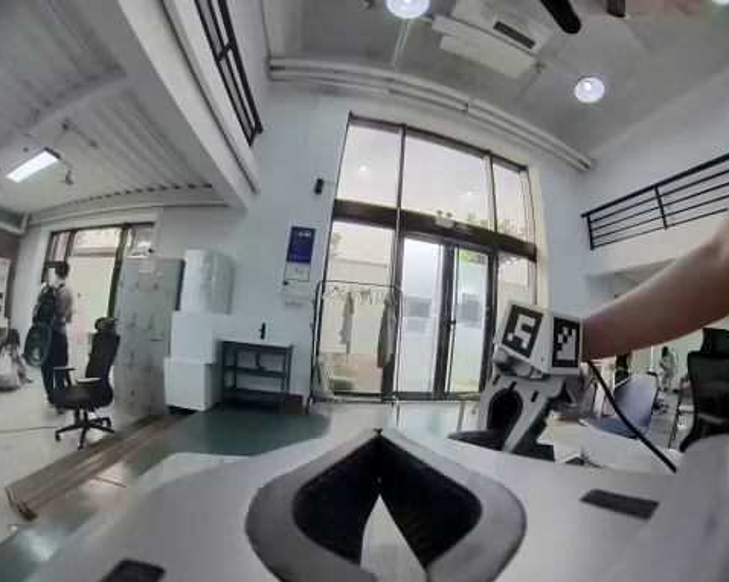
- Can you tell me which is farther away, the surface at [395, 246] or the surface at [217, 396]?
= surface at [395, 246]
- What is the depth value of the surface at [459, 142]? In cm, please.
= 353
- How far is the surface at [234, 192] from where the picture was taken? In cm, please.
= 228
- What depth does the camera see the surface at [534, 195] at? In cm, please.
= 343
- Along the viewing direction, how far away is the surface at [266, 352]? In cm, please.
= 218
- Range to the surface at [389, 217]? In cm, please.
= 314
